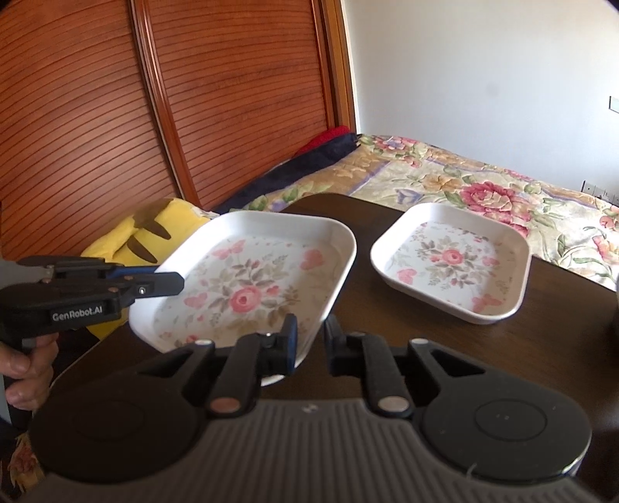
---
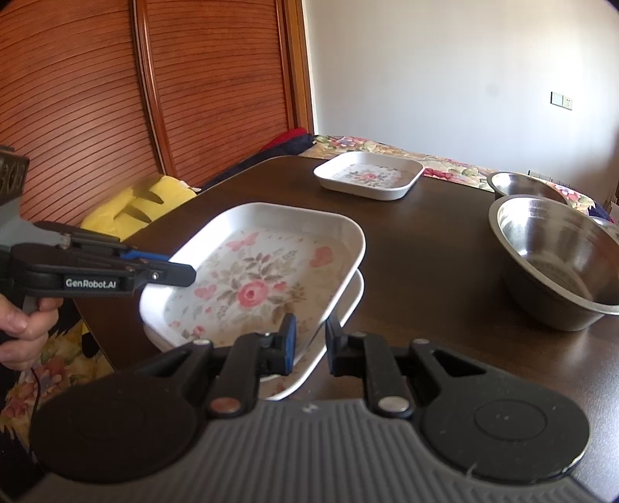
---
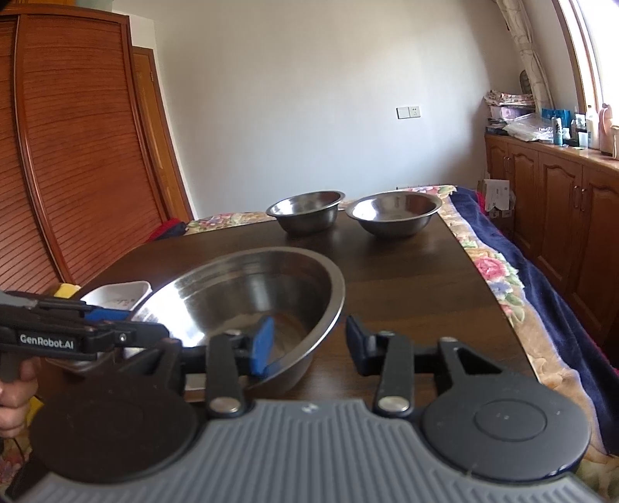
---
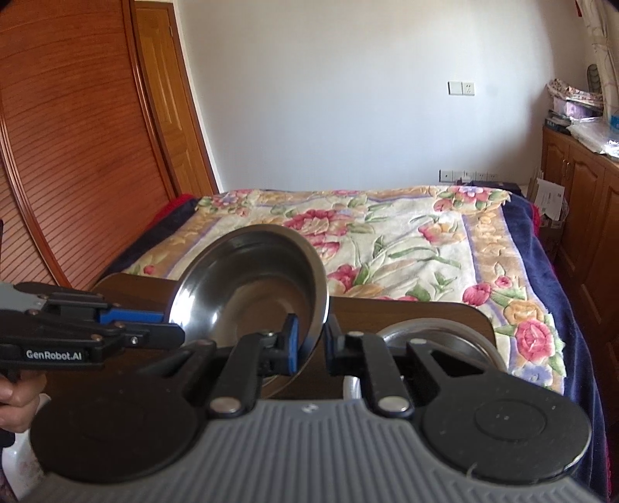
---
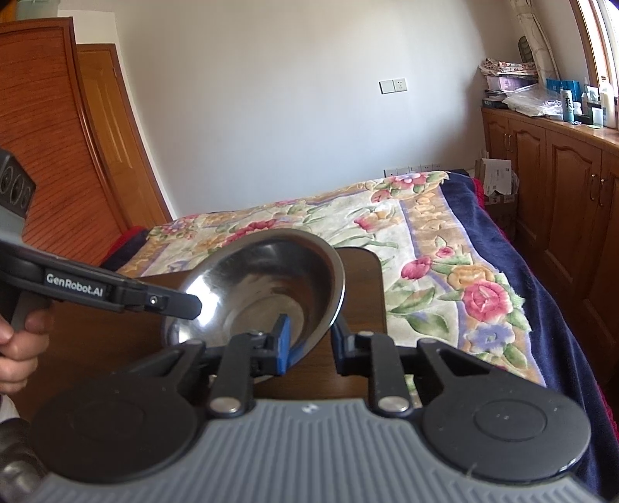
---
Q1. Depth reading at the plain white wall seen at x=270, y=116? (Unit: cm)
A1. Approx. 175.7 centimetres

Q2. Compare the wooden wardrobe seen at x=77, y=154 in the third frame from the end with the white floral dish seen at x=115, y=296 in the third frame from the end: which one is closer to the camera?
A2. The white floral dish

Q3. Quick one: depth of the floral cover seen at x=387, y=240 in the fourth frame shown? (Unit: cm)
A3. Approx. 90.1 centimetres

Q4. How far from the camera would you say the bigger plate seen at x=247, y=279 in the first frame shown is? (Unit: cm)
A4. Approx. 17.9 centimetres

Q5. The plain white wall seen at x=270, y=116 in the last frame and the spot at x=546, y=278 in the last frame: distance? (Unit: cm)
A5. Approx. 192.0 centimetres

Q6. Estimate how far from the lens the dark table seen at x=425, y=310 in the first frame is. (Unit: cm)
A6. Approx. 21.6 centimetres

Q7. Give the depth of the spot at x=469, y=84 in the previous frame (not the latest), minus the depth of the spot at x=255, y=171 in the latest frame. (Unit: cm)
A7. -65.3 centimetres

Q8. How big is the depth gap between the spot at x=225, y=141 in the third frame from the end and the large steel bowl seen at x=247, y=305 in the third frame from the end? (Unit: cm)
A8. Approx. 191.0 centimetres

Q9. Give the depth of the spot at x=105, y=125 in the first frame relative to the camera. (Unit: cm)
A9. Approx. 51.9 centimetres

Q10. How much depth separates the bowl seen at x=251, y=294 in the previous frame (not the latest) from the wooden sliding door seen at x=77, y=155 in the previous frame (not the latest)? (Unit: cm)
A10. Approx. 56.1 centimetres

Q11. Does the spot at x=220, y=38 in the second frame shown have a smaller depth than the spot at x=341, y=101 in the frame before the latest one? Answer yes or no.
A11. Yes

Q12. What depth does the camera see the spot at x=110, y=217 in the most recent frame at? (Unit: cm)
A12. Approx. 111.8 centimetres

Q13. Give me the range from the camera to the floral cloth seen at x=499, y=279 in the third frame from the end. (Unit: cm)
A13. Approx. 61.9 centimetres

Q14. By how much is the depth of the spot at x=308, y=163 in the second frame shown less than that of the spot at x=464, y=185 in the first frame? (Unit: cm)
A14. 39.6 centimetres

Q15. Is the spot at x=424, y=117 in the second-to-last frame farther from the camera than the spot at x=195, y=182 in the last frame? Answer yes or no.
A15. No

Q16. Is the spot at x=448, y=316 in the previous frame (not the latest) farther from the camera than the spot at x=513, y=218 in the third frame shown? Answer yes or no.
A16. No

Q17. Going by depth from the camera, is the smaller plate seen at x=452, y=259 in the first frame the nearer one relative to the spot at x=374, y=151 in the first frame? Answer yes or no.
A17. Yes

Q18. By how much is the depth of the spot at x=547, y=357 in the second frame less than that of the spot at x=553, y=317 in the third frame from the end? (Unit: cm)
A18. 32.0 centimetres

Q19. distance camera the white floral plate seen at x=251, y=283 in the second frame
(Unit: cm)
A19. Approx. 17.4 centimetres

